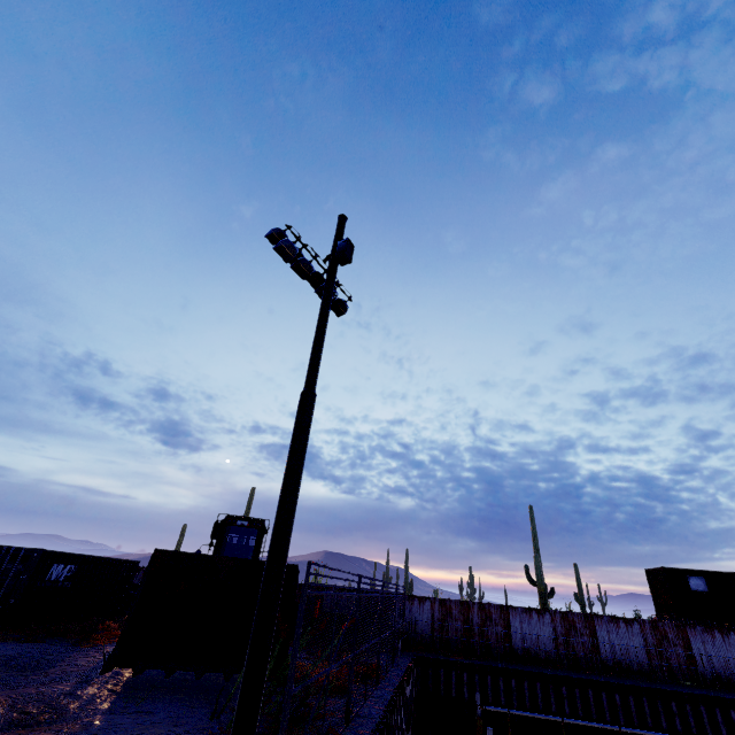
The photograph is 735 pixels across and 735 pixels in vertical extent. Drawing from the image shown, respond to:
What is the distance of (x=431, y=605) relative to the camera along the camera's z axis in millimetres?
19750

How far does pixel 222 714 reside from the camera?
23.9 feet

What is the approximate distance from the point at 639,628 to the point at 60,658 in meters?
23.5

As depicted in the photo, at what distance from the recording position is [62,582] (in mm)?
14688

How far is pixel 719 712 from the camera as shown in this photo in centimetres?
1427

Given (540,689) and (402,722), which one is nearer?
(402,722)

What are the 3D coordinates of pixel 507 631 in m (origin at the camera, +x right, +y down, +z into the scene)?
(6.43, 12.14, 16.92)

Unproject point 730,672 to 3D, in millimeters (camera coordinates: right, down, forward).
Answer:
(14836, 12445, 15000)

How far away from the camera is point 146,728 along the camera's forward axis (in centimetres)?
630

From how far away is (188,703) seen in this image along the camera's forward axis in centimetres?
773

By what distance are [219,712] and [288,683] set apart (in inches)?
153

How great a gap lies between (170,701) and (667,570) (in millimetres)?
27757

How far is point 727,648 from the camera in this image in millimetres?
16922

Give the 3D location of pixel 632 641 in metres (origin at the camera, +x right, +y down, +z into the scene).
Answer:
(12.68, 13.12, 17.61)

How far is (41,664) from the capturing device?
32.2 feet

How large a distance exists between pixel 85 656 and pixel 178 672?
3.18 m

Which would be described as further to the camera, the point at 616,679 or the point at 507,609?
the point at 507,609

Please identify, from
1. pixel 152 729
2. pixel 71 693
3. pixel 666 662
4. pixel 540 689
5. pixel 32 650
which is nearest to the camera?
pixel 152 729

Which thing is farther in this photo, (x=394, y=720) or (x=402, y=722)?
(x=402, y=722)

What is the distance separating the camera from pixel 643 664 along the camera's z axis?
1712 centimetres

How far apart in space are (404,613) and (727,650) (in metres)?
14.8

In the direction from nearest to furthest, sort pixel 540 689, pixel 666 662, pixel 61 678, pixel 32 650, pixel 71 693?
pixel 71 693 → pixel 61 678 → pixel 32 650 → pixel 540 689 → pixel 666 662

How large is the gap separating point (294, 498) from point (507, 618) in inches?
723
